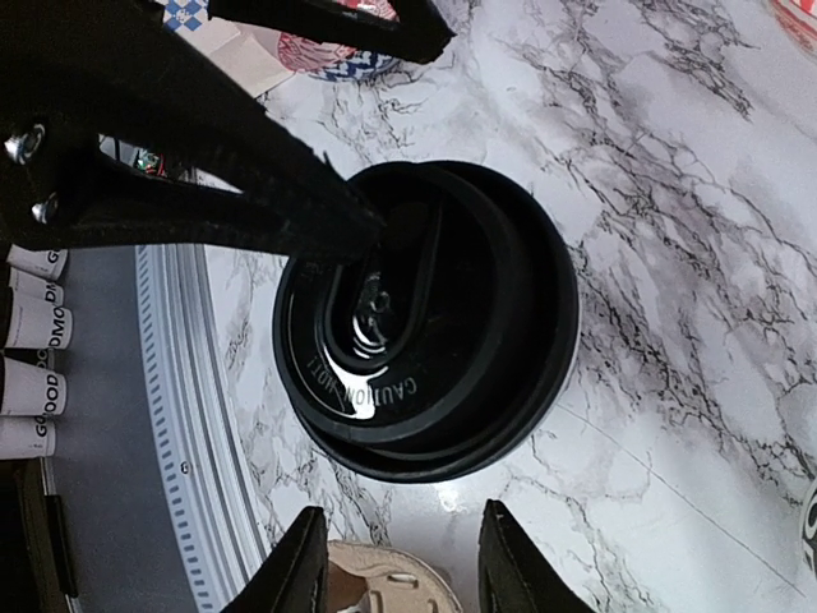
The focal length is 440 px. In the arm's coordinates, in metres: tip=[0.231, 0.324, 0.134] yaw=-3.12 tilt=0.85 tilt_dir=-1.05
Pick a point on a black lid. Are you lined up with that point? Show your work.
Black lid: at (485, 332)
Spot straight below the gripper: (525, 467)
Gap right in the picture ≈ 0.024 m (measured parallel to the ground, though from here the point appears left of the landing spot)
Gap up in the picture ≈ 0.041 m
Picture right, in the arm's axes = (cos(yaw), sin(yaw)) = (cos(-3.12), sin(-3.12)) = (-1.000, -0.022)
Picture up, in the arm's axes = (-sin(yaw), cos(yaw)) = (0.022, -1.000)
Move = gap right * picture right + gap up * picture up = 0.024 * (-1.000, -0.022) + 0.041 * (0.022, -1.000) = (-0.023, -0.042) m
Goal = tip + move = (0.231, 0.324) + (-0.023, -0.042) = (0.208, 0.282) m
Length of the move = sqrt((-0.023)^2 + (-0.042)^2) = 0.048 m
Lined up (within 0.02 m)? 0.048 >= 0.02, so no
